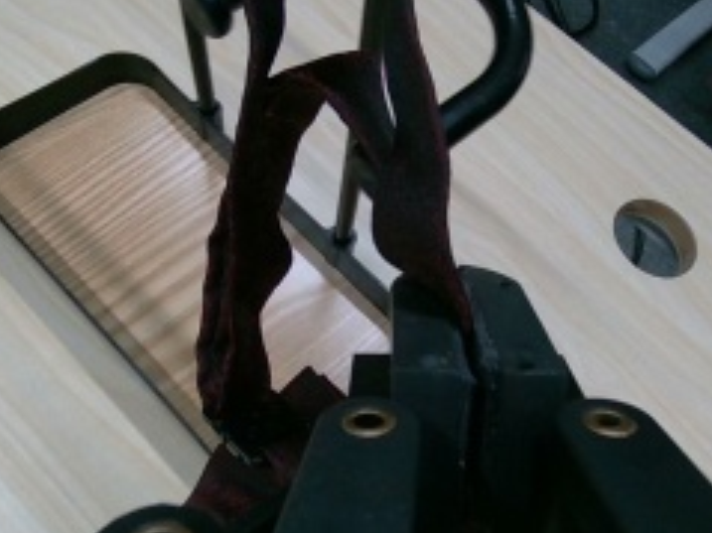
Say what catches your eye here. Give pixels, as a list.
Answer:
- dark red fabric strap (403, 147)

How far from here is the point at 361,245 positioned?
313mm

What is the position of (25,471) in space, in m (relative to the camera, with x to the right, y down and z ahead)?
(-0.129, 0.081, 0.258)

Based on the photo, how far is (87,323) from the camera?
0.288 meters

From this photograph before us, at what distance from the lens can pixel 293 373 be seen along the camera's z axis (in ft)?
0.929

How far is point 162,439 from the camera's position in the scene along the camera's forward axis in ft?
0.886

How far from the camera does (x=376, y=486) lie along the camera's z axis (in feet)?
0.204

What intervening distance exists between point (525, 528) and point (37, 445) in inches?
9.40

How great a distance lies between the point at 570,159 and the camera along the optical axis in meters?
0.366

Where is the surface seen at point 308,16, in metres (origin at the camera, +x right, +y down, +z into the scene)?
(-0.028, -0.148, 0.386)

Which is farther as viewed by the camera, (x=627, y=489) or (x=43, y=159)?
(x=43, y=159)

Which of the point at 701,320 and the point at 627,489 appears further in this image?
the point at 701,320

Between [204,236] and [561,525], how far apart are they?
0.256 metres

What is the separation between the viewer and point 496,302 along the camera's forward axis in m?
0.095

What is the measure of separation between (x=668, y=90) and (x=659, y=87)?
2.0cm

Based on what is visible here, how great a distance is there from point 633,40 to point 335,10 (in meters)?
1.190

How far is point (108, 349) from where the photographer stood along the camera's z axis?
284 millimetres

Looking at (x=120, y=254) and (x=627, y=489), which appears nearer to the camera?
(x=627, y=489)
